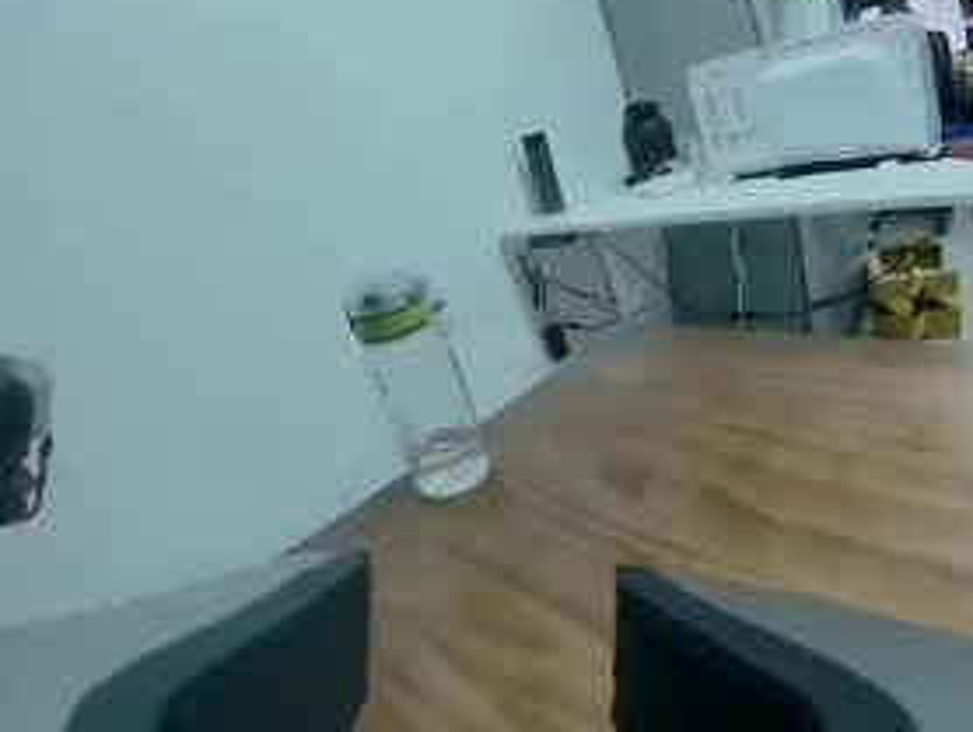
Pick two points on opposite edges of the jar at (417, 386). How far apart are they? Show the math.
Real size: about 6.4 cm
Edge pixels: (379, 402), (460, 369)
Apparent size = sqrt((460 - 379)^2 + (402 - 369)^2) = 87 px
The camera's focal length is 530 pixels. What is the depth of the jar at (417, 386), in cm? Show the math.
Distance from the camera = focal length * real size / apparent size = 530 * 6.4 / 87 = 39.0 cm
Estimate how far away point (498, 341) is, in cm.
139.5
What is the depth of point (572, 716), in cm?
21.1
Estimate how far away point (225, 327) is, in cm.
99.4
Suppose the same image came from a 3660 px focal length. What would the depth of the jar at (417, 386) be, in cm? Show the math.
Distance from the camera = focal length * real size / apparent size = 3660 * 6.4 / 87 = 269.2 cm
